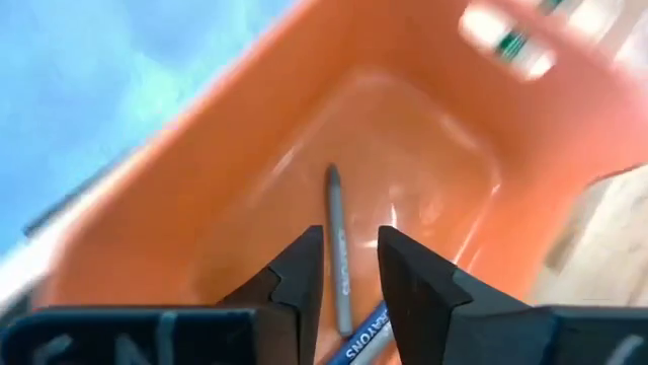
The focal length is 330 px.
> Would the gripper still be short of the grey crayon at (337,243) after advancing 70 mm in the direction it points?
No.
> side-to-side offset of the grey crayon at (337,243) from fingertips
Something like 4 mm to the left.
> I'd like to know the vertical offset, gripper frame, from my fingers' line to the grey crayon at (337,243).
Looks like 32 mm down.
